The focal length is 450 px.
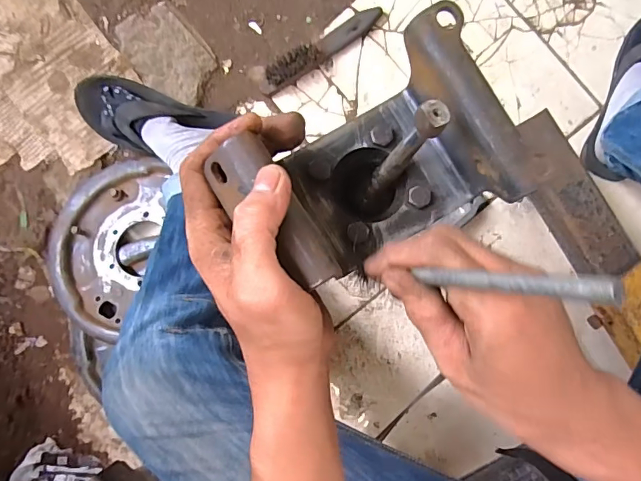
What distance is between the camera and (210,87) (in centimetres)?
80.3

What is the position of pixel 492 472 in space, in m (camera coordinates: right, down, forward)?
(0.185, 0.248, 0.457)

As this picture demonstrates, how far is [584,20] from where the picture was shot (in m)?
0.707

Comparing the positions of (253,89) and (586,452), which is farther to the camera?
(253,89)

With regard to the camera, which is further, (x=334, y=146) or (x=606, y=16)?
(x=606, y=16)

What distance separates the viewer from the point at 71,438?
2.629 ft

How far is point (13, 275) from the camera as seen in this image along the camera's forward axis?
840 millimetres

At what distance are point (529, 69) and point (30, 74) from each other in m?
0.823

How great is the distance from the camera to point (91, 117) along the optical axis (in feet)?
2.490

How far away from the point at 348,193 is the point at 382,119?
0.052 metres

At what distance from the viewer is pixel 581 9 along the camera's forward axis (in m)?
0.709

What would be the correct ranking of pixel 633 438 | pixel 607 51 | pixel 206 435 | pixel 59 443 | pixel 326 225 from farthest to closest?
pixel 59 443 → pixel 607 51 → pixel 206 435 → pixel 326 225 → pixel 633 438

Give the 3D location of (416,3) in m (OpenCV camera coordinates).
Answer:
(0.162, -0.385, 0.751)

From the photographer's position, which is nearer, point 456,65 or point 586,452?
point 586,452

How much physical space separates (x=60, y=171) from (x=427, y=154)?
737 mm

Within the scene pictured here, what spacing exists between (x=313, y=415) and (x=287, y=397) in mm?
21

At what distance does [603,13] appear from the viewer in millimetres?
700

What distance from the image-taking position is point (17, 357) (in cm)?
83.2

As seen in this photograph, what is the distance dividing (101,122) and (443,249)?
0.702 m

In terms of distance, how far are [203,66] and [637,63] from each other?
2.223 ft

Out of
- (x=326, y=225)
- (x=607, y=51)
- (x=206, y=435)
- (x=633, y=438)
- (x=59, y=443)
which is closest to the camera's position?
(x=633, y=438)

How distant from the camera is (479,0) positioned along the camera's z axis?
0.741 m

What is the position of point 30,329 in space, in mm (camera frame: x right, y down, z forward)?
(-497, 157, 842)
